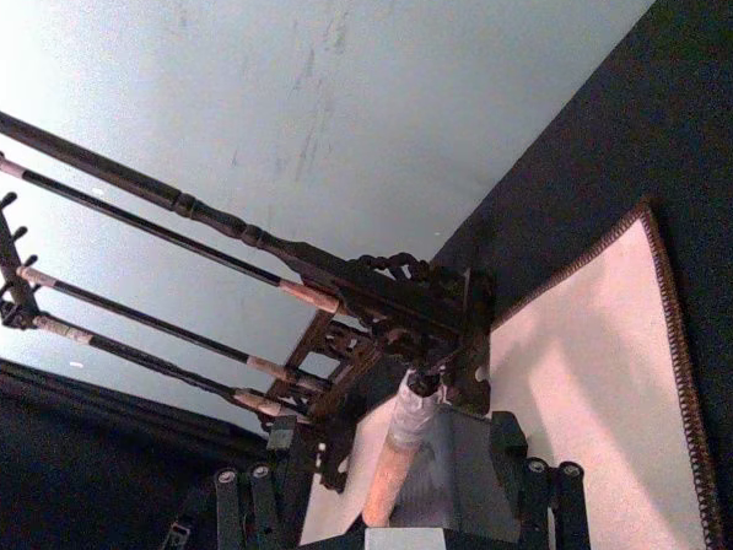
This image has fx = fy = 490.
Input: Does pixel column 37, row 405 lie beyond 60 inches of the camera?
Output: no
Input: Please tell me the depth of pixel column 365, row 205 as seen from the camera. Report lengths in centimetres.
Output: 47.7 centimetres or so.
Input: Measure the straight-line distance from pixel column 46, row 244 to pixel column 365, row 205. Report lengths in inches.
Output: 18.5 inches or so.
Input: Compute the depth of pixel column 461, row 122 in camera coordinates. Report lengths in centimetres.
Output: 38.1 centimetres.
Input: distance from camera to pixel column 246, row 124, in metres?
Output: Estimated at 0.427 metres.
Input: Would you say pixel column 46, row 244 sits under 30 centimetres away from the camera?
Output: no
